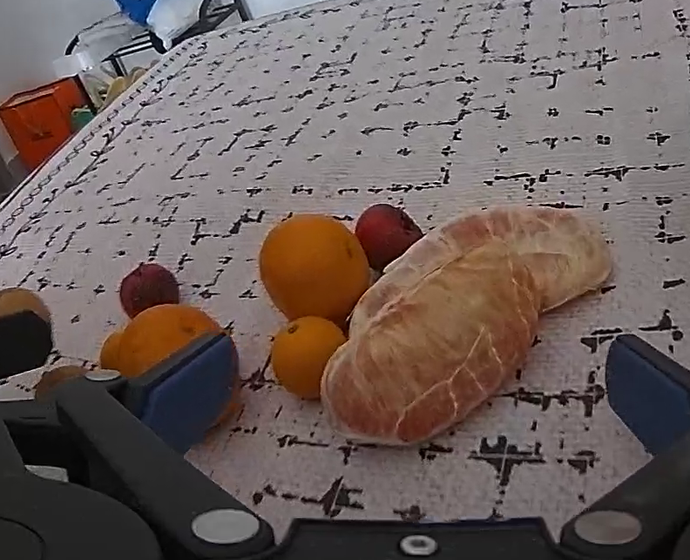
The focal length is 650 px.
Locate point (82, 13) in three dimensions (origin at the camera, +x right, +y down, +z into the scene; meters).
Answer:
(-0.981, -0.924, 2.087)

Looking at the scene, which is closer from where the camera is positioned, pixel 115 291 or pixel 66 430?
pixel 66 430

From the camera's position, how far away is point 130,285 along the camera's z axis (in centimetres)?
25.4

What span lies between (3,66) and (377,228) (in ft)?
9.01

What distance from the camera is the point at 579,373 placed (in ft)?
0.57

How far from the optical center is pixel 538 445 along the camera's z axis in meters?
0.16

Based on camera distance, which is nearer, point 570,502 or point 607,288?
point 570,502

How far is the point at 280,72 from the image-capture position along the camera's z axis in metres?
0.42

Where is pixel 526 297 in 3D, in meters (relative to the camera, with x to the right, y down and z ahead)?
(0.050, 0.005, 0.176)

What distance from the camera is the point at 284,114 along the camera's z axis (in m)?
0.36

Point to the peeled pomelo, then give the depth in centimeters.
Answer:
(444, 337), 17.1 centimeters

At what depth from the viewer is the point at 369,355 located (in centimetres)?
17.0

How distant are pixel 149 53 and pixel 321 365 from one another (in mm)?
1993

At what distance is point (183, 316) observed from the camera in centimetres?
20.3

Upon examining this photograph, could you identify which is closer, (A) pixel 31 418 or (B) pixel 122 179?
(A) pixel 31 418

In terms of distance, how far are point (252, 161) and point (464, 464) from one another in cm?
20.8

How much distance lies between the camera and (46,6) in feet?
6.92
